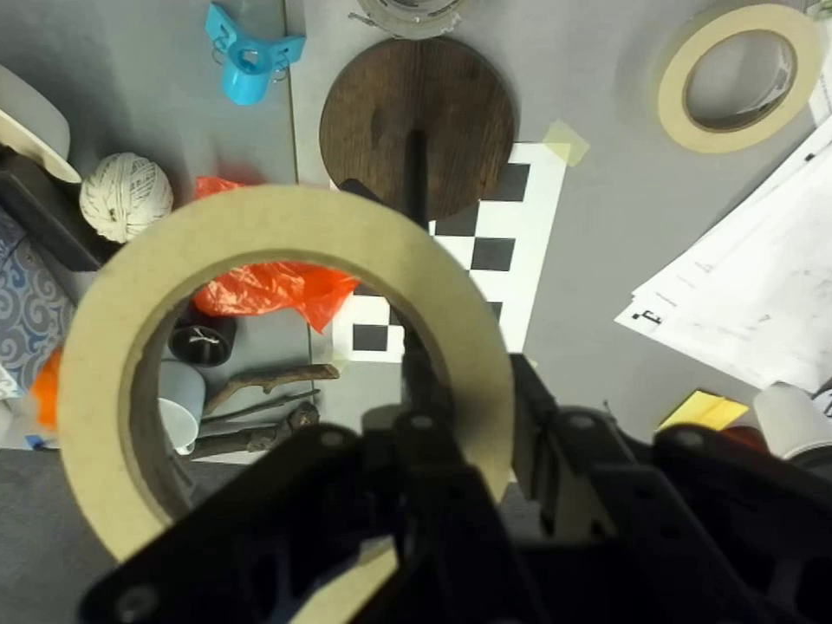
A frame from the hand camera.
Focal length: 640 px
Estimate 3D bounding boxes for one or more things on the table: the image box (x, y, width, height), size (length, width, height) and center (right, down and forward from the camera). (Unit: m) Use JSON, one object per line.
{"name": "blue plastic clip", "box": [205, 3, 101, 103], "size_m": [0.079, 0.044, 0.118], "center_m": [-0.135, -0.191, 0.479]}

